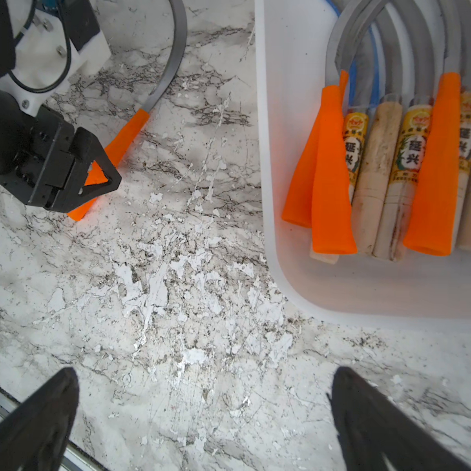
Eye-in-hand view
The distance from the camera to the white storage box located at (x=276, y=245) is 0.20 m.
I need to move sideways to line up with the white storage box located at (x=276, y=245), and the move is 0.06 m right.
